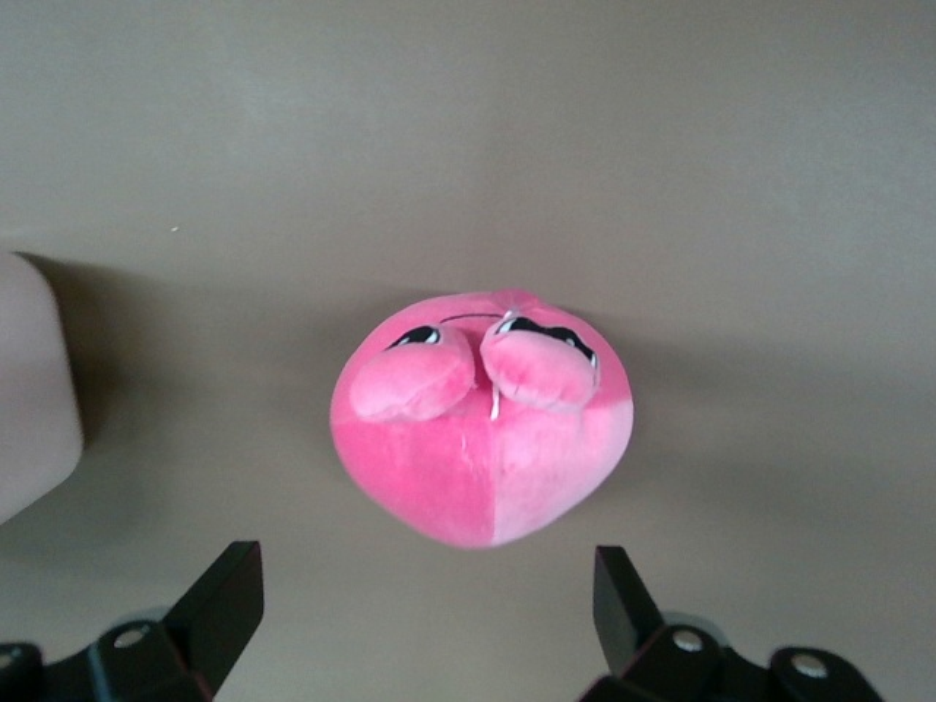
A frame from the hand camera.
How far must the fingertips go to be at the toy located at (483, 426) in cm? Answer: 12.1 centimetres
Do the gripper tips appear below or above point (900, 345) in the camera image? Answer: below
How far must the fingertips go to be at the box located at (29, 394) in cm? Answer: 38.2 centimetres
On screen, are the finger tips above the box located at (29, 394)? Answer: no
